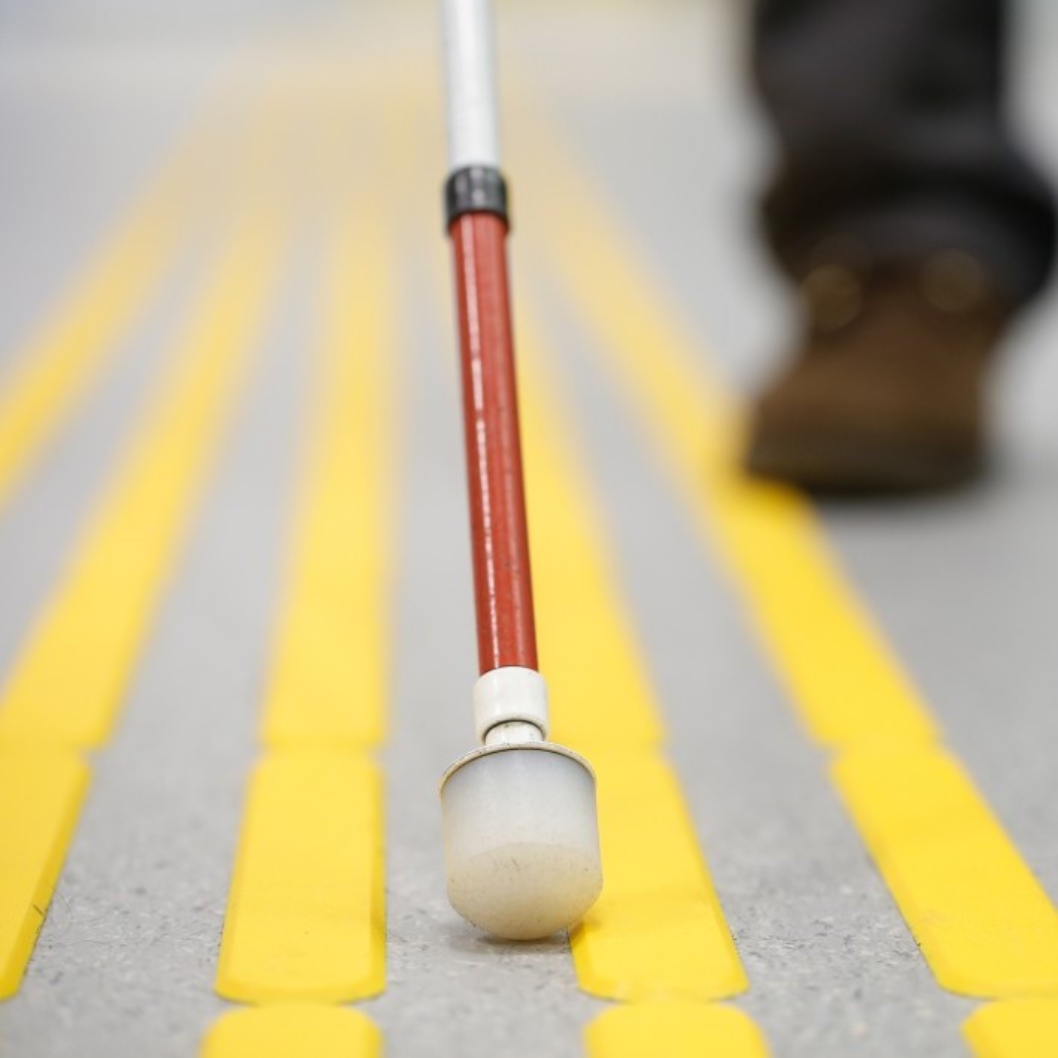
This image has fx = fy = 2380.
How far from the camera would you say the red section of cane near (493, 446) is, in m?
around 0.622 meters

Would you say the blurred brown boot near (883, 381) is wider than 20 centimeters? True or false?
false

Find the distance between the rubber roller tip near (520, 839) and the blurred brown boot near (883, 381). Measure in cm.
around 47.5 centimeters

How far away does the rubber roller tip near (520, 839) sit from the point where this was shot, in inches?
around 22.3 inches

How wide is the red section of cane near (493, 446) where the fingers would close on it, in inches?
around 0.6 inches

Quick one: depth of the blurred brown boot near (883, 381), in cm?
around 99.7 centimeters

